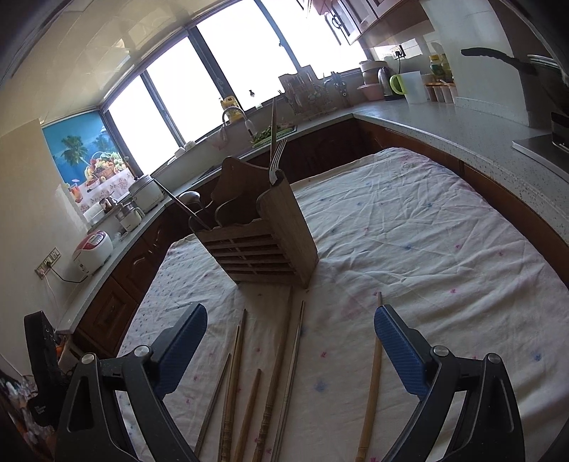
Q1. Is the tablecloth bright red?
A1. No, the cloth on the table is white or pale grey.

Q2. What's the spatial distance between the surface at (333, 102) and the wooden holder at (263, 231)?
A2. Around 151.0 cm

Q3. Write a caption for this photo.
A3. A robot gripper reaches toward wooden sticks and a utensil holder on a cloth-covered kitchen table.

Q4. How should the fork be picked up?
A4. By its exposed end, lifting it straight out.

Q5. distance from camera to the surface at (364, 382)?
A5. Around 16.2 cm

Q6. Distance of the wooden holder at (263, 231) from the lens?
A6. Around 24.4 cm

